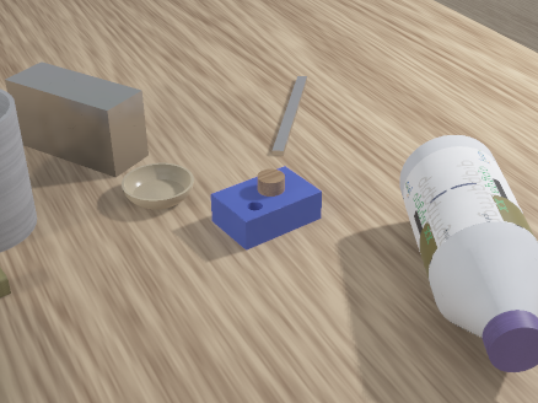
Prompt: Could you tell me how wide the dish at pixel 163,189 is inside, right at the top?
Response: roughly 4.6 cm

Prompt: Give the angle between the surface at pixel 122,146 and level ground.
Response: roughly 90 degrees

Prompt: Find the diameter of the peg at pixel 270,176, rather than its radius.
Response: roughly 1.8 cm

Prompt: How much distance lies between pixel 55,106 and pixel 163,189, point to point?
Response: roughly 10.3 cm

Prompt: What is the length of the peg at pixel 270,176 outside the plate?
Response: roughly 1.0 cm

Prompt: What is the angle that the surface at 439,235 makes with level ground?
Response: roughly 56 degrees

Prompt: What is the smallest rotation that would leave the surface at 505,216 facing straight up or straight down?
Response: roughly 16 degrees

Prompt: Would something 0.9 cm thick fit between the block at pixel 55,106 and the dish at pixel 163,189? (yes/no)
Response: yes

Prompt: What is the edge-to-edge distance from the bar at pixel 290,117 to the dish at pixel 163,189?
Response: roughly 7.4 cm

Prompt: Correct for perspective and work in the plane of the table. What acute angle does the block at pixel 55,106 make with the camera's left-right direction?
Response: roughly 32 degrees

